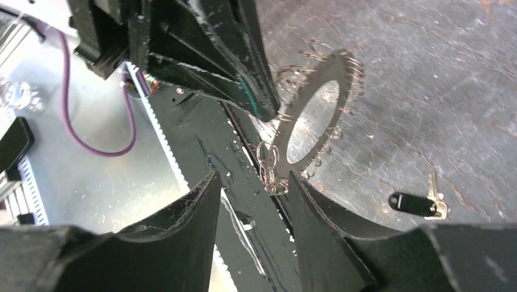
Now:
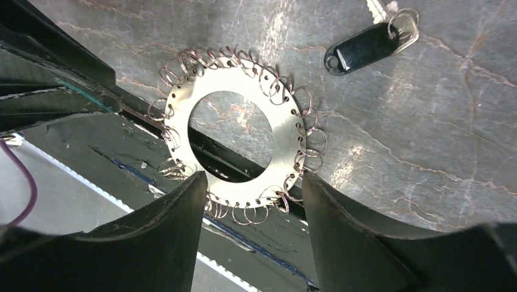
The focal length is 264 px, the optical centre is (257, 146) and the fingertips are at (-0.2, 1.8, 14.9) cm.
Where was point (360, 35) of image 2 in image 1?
[417, 197]
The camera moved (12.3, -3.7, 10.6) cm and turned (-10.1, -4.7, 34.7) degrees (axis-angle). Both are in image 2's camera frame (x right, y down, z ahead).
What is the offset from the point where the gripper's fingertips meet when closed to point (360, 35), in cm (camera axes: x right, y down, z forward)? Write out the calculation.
Same point in image 1: (417, 197)
Lens distortion: small
Corrected for the turn = (417, 197) rotated by (10.1, 4.7, -34.7) degrees = (436, 41)
Shift in x = 436 - 360 = 76 px
Pixels from centre = 436 - 257 = 179 px
Depth = (focal length × move right - pixels from centre × move ahead) / shift = (264 × 12.3 - 179 × 10.6) / 76 = (3247.2 - 1897.4) / 76 = 1349.8 / 76 = 17.8 cm
Right of the camera = (x - centre x) × depth / focal length = (360 - 257) × 17.8 / 264 = 6.9 cm
Down from the camera = (y - centre y) × depth / focal length = (35 - 146) × 17.8 / 264 = -7.5 cm
Offset = (right, down, depth) - fingertips = (6.9, -7.5, 17.8) - (-0.2, 1.8, 14.9) = (7.1, -9.3, 2.9) cm
Between the fingers? no
